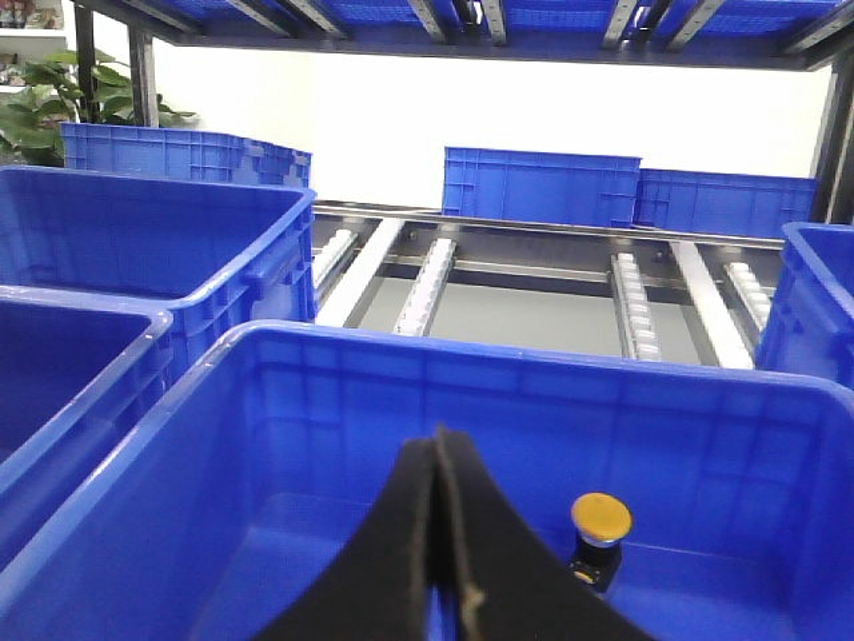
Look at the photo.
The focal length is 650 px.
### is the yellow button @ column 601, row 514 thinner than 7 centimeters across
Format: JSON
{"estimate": true}

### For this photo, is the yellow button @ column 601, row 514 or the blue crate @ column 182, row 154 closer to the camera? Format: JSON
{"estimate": "yellow button"}

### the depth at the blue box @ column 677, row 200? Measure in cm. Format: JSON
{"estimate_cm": 157.2}

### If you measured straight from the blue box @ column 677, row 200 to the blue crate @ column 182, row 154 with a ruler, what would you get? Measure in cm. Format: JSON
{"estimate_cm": 117.1}

